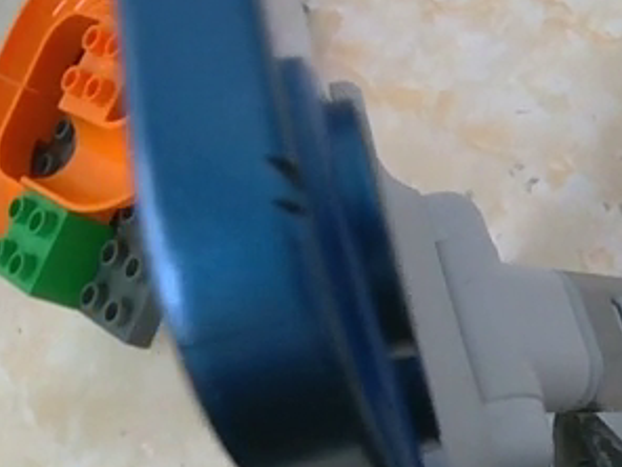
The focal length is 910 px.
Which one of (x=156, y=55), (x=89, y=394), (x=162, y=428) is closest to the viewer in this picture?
(x=156, y=55)

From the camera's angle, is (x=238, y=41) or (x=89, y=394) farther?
(x=89, y=394)

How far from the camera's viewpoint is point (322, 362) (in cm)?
4.3

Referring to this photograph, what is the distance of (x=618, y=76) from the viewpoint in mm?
226

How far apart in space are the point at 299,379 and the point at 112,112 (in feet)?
0.946

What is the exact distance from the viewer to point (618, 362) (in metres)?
0.121

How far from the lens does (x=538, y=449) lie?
0.344ft

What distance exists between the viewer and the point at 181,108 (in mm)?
45

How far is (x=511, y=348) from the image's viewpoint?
0.110m

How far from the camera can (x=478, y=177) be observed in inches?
9.72

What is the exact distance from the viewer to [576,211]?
8.74 inches

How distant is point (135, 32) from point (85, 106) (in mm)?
296

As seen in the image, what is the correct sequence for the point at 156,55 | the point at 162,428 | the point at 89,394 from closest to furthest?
1. the point at 156,55
2. the point at 162,428
3. the point at 89,394

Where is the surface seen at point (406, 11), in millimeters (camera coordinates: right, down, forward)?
(31, -68, 286)

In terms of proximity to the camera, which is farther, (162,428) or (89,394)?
(89,394)

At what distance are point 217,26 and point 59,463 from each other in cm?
30.9

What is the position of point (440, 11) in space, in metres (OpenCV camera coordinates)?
(0.040, -0.067, 0.277)

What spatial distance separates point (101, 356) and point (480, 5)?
17.7cm

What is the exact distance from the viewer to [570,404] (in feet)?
0.388

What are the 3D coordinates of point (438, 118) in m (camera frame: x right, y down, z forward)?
(0.037, -0.033, 0.263)

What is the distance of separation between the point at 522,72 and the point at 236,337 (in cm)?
22.1
